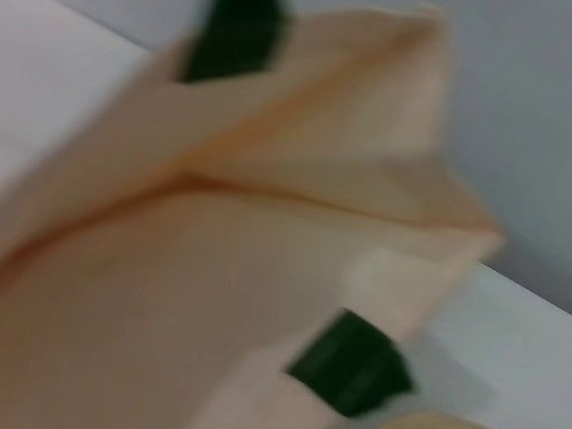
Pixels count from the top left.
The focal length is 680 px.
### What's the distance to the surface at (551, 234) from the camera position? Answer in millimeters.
429

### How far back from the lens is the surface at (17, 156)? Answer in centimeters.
48.3

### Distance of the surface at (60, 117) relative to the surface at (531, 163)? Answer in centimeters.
34.5

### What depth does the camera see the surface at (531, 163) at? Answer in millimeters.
421

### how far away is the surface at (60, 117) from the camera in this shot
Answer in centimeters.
53.2

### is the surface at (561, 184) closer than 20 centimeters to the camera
no

